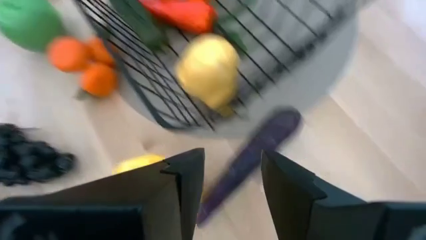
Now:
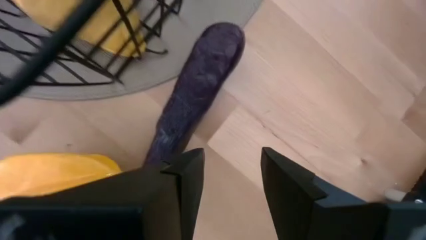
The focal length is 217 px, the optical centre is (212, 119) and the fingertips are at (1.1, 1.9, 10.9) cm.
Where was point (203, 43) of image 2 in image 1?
[272, 117]
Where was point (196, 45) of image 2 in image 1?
[267, 119]
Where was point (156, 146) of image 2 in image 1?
[226, 177]
